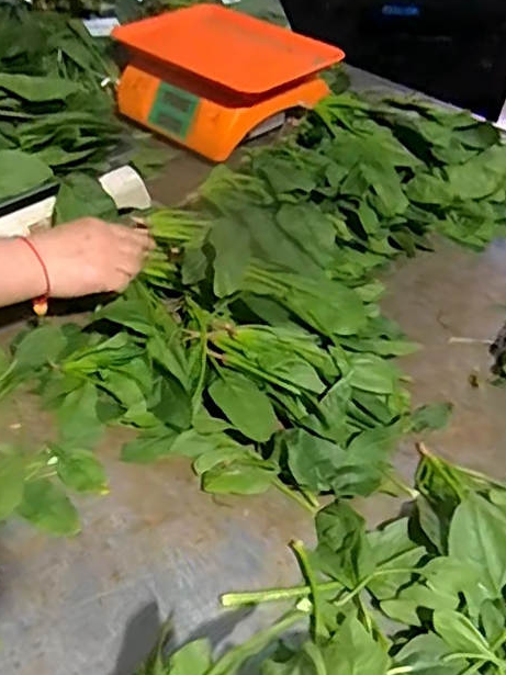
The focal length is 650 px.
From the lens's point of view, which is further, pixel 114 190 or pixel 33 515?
pixel 114 190

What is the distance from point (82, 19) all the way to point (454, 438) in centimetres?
91.6

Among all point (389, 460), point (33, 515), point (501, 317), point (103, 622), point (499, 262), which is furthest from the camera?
point (499, 262)

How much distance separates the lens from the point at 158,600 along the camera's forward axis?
47.8 cm

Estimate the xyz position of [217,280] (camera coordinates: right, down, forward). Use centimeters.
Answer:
(-3.6, -5.7, 65.9)

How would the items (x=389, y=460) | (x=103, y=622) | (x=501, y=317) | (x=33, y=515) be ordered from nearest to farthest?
(x=103, y=622)
(x=33, y=515)
(x=389, y=460)
(x=501, y=317)

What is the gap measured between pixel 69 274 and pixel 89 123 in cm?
21.4

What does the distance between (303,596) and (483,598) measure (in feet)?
0.440

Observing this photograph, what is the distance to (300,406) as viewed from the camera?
623 mm

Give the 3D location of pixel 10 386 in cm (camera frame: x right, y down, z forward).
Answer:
(-23.2, 4.7, 61.1)

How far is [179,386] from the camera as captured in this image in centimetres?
61.6

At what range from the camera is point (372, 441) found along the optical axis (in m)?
0.599

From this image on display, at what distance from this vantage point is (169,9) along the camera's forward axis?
3.708 ft

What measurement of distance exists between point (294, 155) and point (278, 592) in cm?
50.9

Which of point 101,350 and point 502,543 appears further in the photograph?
point 101,350

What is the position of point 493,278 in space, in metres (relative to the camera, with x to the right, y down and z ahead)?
(0.292, -0.071, 0.808)

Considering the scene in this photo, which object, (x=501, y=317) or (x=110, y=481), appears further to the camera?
(x=501, y=317)

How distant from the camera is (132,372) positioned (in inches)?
24.52

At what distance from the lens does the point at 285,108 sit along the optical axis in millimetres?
1009

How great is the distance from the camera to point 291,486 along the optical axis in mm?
567

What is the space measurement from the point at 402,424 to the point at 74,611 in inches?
13.39

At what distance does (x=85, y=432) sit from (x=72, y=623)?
175 millimetres

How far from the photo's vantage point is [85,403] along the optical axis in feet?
1.995
